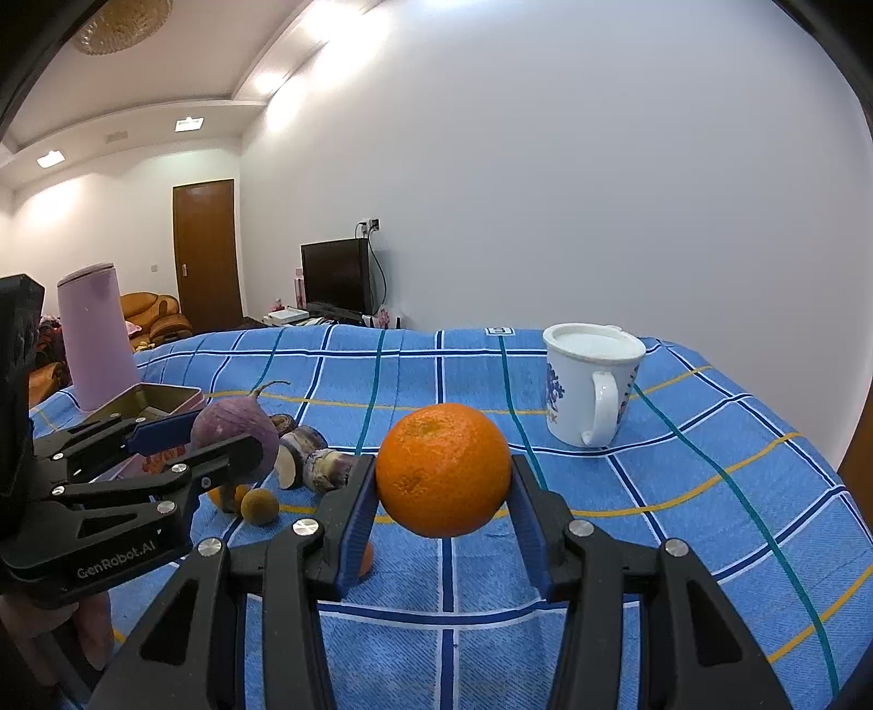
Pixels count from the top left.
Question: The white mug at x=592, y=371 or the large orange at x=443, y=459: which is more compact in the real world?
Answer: large orange

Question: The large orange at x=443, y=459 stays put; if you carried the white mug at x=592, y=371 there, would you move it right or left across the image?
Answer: left

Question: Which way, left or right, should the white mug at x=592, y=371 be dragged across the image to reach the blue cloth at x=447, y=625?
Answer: left

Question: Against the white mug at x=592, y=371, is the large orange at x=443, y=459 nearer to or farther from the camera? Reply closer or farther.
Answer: closer

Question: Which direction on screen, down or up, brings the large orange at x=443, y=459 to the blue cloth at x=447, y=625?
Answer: down

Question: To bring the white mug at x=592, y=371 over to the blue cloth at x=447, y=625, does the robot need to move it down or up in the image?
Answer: down

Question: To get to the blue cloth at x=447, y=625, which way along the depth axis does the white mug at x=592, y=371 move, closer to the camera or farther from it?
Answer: closer

